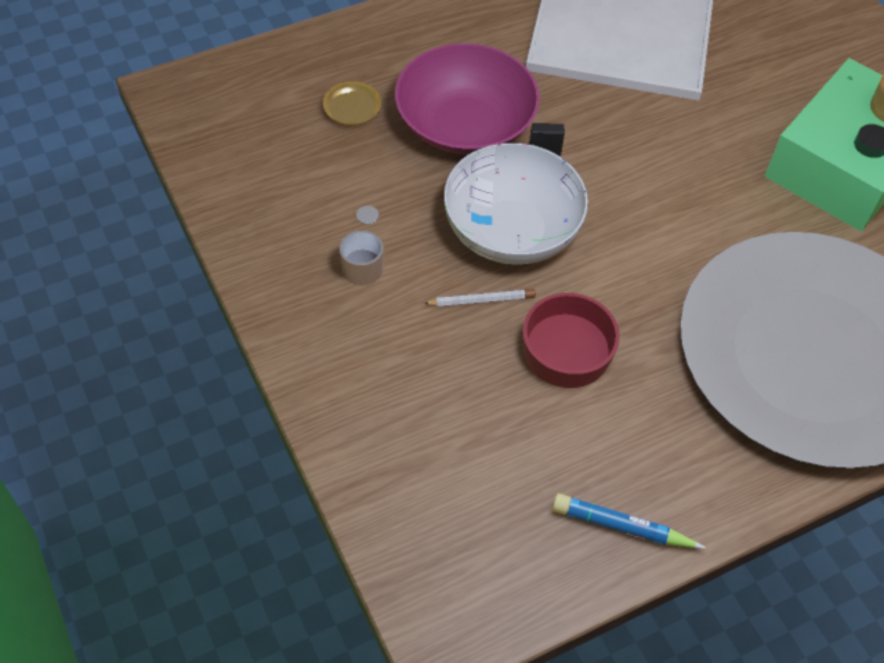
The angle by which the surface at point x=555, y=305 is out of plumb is 7 deg.
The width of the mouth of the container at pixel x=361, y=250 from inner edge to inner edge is 3.4 cm.
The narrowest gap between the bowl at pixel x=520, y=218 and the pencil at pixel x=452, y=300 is 2.3 cm.
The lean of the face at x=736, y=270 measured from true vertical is 67 deg.
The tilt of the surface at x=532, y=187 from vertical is 56 deg.
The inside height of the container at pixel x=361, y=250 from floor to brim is 2.5 cm.
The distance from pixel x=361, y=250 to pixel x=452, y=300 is 9.8 cm.
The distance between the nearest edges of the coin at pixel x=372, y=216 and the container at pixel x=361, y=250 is 3.2 cm.
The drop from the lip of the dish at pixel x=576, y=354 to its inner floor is 2.5 cm.
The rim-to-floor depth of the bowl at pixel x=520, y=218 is 4.2 cm.
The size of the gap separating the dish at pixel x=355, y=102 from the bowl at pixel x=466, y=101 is 2.6 cm.
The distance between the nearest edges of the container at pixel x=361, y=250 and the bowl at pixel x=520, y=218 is 6.3 cm.
